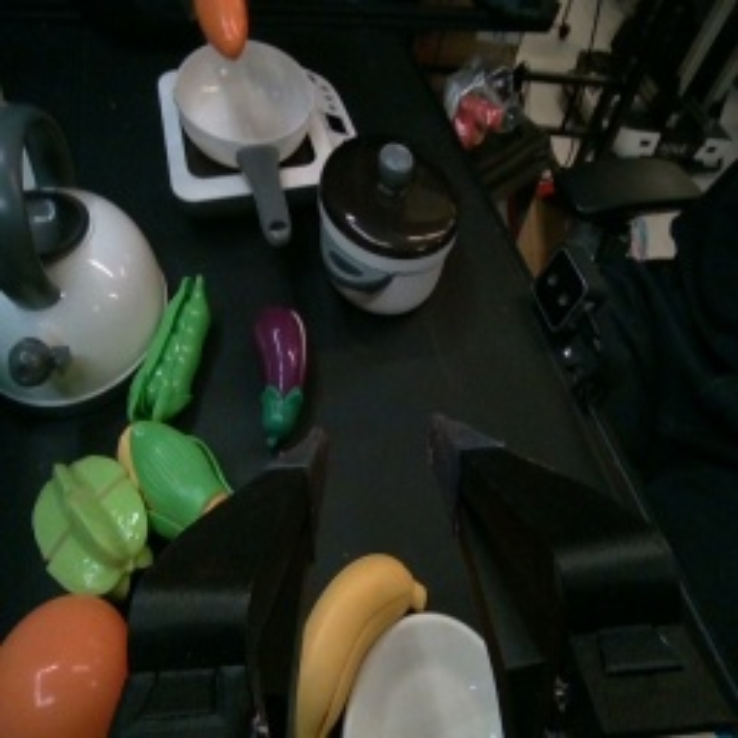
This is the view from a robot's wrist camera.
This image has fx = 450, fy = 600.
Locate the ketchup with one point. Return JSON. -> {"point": null}
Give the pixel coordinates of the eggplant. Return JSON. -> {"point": [283, 361]}
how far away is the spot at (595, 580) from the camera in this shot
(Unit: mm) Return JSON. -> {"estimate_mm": 72}
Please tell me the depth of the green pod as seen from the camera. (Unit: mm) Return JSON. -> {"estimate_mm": 296}
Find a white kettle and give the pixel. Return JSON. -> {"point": [64, 275]}
